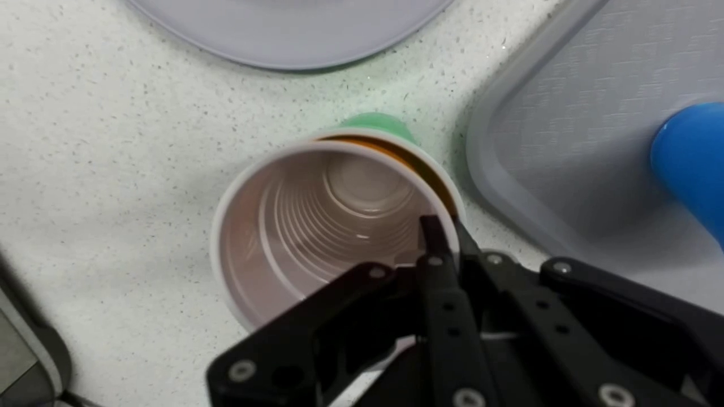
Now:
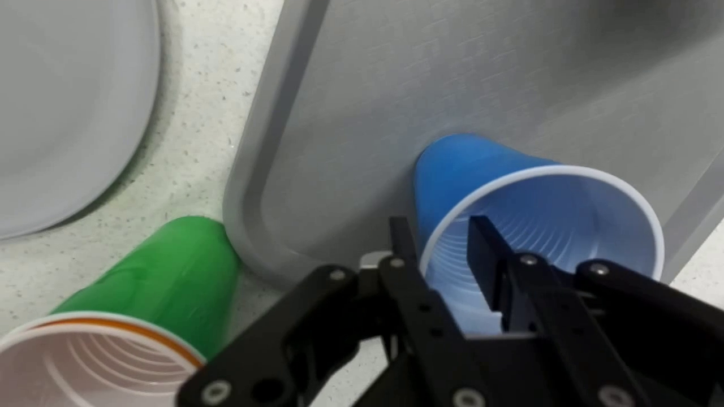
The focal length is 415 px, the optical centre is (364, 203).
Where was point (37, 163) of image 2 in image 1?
[328, 3]
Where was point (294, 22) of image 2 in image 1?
out of view
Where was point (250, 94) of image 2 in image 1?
[549, 0]
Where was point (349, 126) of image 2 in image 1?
[622, 63]
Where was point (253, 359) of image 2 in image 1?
on the gripper
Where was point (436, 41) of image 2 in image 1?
out of view
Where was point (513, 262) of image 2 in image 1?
on the gripper
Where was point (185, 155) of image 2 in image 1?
[456, 41]
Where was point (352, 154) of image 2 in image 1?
[609, 92]
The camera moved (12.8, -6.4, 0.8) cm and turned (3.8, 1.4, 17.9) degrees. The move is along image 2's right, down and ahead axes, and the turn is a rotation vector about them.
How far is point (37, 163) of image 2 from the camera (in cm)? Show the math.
Match in image 1: (328, 3)
Lens distortion: small
With the camera's turn undone = (328, 3) rotated by (-3.8, -1.4, -17.9) degrees = (265, 56)
Parallax in x = 265 - 37 = 228 px
Pixels from centre = 265 - 364 = -99 px
Depth = (focal length * move right - pixels from centre * move ahead) / parallax = (415 * 12.8 - (-99) * 0.8) / 228 = (5312 - (-79.2)) / 228 = 5391.2 / 228 = 23.6 cm
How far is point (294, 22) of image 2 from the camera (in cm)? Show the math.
Match in image 1: out of view, so can't triangulate
Depth by eye ~ 22.4 cm
